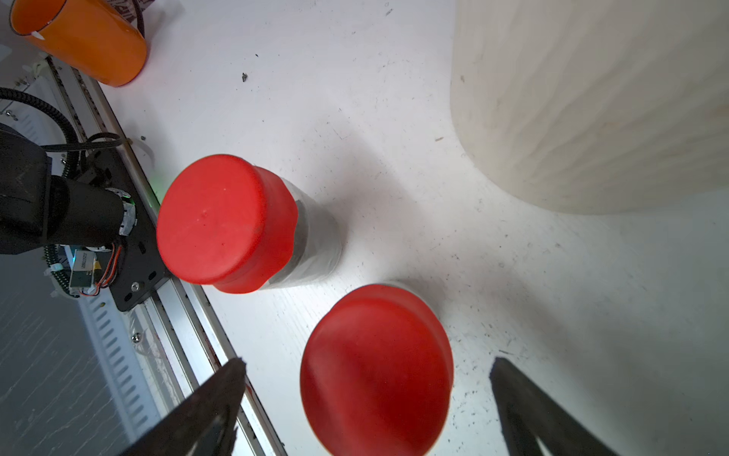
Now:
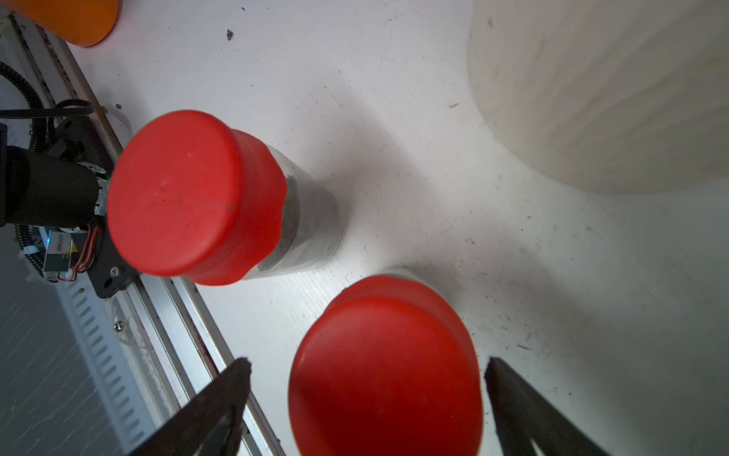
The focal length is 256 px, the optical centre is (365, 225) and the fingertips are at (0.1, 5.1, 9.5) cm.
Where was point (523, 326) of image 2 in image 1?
[504, 333]
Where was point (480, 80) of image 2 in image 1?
[459, 119]
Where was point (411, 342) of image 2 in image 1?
[404, 341]
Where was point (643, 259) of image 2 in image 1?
[605, 272]
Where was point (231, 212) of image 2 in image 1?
[257, 234]
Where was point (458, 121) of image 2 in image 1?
[443, 152]
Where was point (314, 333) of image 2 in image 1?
[319, 333]
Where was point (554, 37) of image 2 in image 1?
[505, 97]
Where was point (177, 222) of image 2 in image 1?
[214, 242]
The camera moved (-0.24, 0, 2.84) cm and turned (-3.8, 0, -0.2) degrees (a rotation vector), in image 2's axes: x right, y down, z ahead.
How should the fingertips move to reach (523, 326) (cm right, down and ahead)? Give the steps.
Same point in image 1: (504, 333)
Lens distortion: small
With the camera's turn undone = (504, 333) rotated by (3.8, 0, 0.2) degrees = (500, 314)
Parallax in x = 500 - 523 = -23 px
Pixels from centre = 500 - 365 = 135 px
Depth = (focal length * move right - pixels from centre * move ahead) / parallax = (256 * (-0.24) - 135 * 2.84) / (-23) = (-61.44 - 383.4) / (-23) = -444.84 / (-23) = 19.3 cm
Right of the camera ≈ 11.9 cm
Down from the camera ≈ 7.1 cm
Offset = (right, down, depth) - fingertips = (11.9, 7.1, 19.3) - (0.1, 5.1, 9.5) = (11.8, 2.0, 9.8) cm
Between the fingers? no
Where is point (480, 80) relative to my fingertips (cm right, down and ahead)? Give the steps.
Same point in image 1: (459, 119)
Lens distortion: small
With the camera's turn undone = (459, 119) rotated by (3.8, 0, 0.2) degrees = (462, 99)
Parallax in y = 99 - 80 = 19 px
Pixels from centre = 99 - 225 = -126 px
Depth = (focal length * move down - pixels from centre * move ahead) / parallax = (256 * 0 - (-126) * 2.84) / 19 = (0 - (-357.84)) / 19 = 357.84 / 19 = 18.8 cm
Right of the camera ≈ 8.4 cm
Down from the camera ≈ -9.9 cm
Offset = (right, down, depth) - fingertips = (8.4, -9.9, 18.8) - (0.1, 5.1, 9.5) = (8.3, -15.0, 9.3) cm
Between the fingers? no
